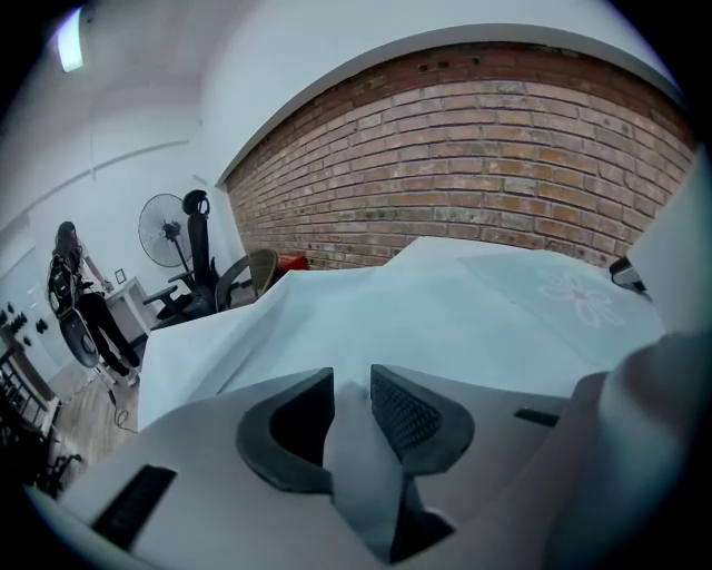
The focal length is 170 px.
the surface at (x=263, y=143) camera range - 37.6 in.
farther from viewpoint the surface at (x=339, y=163) vs the surface at (x=214, y=199) - The surface at (x=214, y=199).
range the surface at (x=378, y=252) to the surface at (x=339, y=163) - 19.5 in.
farther object (the surface at (x=303, y=149) | the surface at (x=235, y=159)) - The surface at (x=235, y=159).
